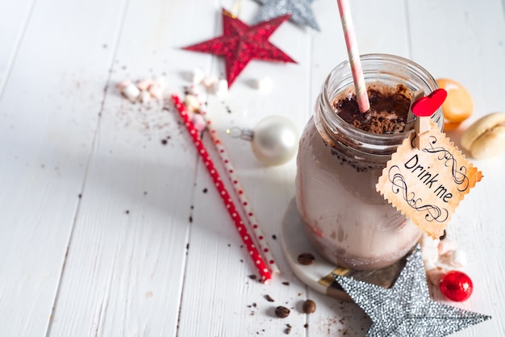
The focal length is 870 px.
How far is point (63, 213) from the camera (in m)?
0.628
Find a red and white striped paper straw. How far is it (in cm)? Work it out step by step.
Position in the image: (222, 191)
Edge pixels: (173, 94), (269, 281)
Span in pixels = √((269 - 173)² + (281 - 94)²) = 210 px
Actual span ≈ 15.3 cm
Distance = focal length × actual span / span in pixels = 870 × 15.3 / 210 = 63.4 cm
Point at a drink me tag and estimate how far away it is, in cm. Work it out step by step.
Position in the image: (427, 174)
Edge pixels: (427, 97), (427, 234)
Span in pixels = 234 - 97 = 137 px
Actual span ≈ 7.9 cm
Distance = focal length × actual span / span in pixels = 870 × 7.9 / 137 = 50.2 cm
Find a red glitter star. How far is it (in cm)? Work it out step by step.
Position in the image: (243, 43)
Edge pixels: (183, 48), (289, 17)
Span in pixels = √((289 - 183)² + (48 - 17)²) = 110 px
Actual span ≈ 9.0 cm
Distance = focal length × actual span / span in pixels = 870 × 9.0 / 110 = 71.2 cm
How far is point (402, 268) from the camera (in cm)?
58.8
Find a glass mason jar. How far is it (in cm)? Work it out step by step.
Position in the image: (355, 172)
Edge pixels: (345, 267), (365, 56)
Span in pixels = √((365 - 345)² + (267 - 56)²) = 212 px
Actual span ≈ 13.2 cm
Distance = focal length × actual span / span in pixels = 870 × 13.2 / 212 = 54.2 cm
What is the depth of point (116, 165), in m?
0.652
